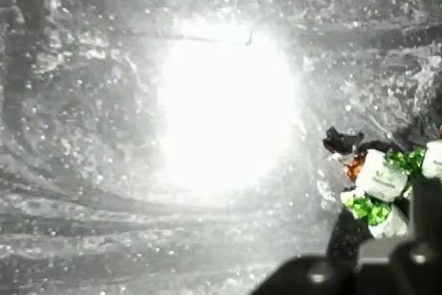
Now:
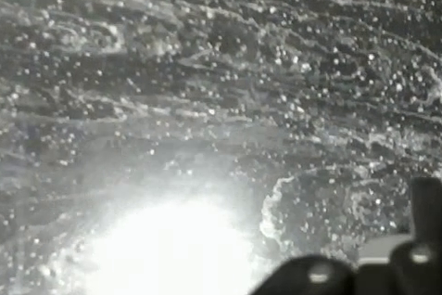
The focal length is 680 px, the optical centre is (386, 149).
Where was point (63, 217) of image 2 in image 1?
out of view
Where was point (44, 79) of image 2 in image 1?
out of view
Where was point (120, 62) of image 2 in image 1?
out of view
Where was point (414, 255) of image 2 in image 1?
on the gripper
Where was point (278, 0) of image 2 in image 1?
out of view
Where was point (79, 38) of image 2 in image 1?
out of view
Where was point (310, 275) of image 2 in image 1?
on the gripper
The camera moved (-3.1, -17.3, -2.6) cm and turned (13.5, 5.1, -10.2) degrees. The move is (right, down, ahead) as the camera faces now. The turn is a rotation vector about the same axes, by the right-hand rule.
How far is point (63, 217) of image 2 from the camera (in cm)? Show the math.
In image 1: out of view, so can't triangulate
Depth by eye ≈ 30.4 cm
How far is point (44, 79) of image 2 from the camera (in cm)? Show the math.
In image 1: out of view, so can't triangulate
Depth by eye ≈ 29.6 cm
